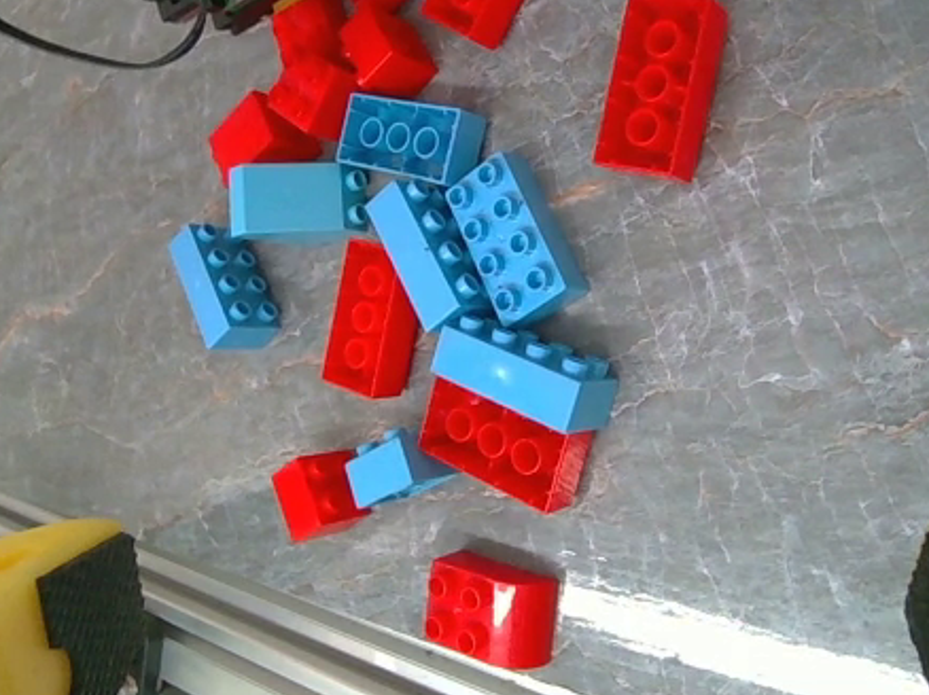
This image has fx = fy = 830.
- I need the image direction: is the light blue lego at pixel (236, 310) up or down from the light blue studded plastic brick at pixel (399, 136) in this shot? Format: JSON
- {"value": "down"}
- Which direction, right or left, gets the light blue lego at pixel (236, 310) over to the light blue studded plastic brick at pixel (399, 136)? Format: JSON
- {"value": "right"}
